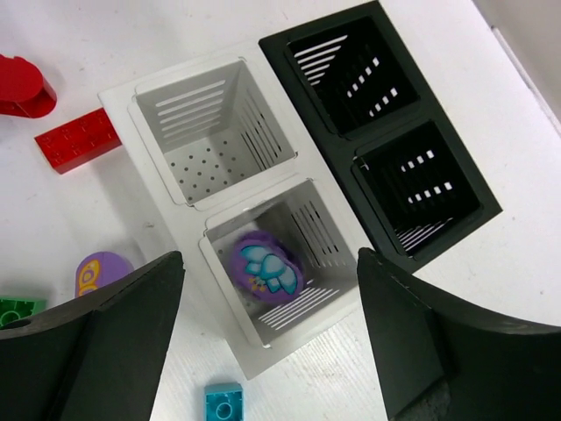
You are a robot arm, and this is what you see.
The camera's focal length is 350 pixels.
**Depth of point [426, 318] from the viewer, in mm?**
approximately 78 mm

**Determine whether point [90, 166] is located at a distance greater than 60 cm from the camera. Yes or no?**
no

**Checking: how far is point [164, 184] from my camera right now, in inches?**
approximately 7.9 in

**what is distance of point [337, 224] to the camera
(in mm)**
approximately 219 mm

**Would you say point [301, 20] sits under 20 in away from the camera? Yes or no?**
yes

